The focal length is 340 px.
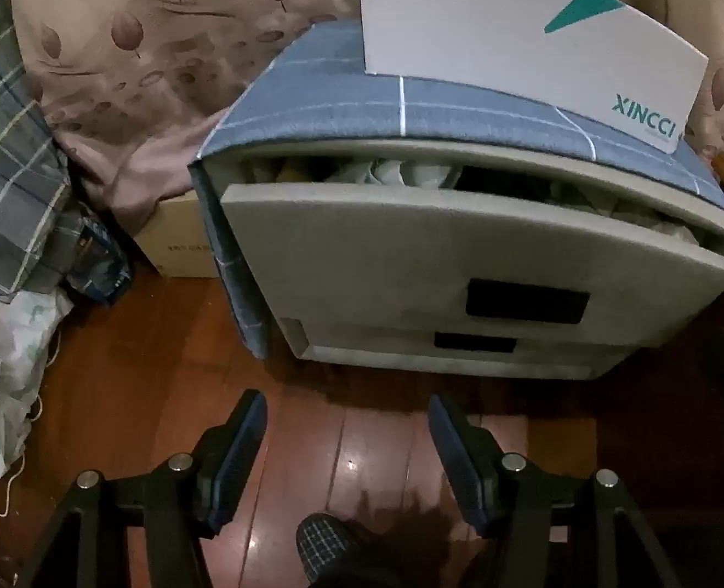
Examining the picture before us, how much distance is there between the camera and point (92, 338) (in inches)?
25.18

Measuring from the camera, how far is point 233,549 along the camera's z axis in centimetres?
41.4

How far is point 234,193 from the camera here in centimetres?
21.0

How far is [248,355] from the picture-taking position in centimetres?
60.9

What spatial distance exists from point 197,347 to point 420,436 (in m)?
0.463

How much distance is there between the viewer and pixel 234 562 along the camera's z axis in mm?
401

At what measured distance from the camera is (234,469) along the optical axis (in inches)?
3.06

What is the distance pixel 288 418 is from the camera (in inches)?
21.36

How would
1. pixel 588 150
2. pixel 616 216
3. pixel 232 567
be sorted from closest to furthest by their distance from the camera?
1. pixel 588 150
2. pixel 616 216
3. pixel 232 567

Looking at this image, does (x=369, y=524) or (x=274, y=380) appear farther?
(x=274, y=380)

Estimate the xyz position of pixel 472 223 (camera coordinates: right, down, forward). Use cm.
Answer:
(6.8, -4.3, 19.6)

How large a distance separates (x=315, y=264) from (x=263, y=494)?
1.420 feet

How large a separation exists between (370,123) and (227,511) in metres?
0.198

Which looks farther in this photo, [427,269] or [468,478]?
[427,269]

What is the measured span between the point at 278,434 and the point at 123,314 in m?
0.504

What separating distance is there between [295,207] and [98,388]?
2.334ft

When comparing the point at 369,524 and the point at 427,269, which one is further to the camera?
the point at 369,524

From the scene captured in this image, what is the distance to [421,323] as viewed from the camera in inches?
11.80

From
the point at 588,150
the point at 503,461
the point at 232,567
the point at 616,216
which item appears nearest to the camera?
the point at 503,461

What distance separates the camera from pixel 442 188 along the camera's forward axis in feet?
0.691

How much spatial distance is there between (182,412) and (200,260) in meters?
0.319

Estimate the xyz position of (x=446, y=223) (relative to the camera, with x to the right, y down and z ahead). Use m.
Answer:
(0.052, -0.043, 0.200)

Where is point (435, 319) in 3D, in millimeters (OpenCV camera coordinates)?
(64, 22, 290)
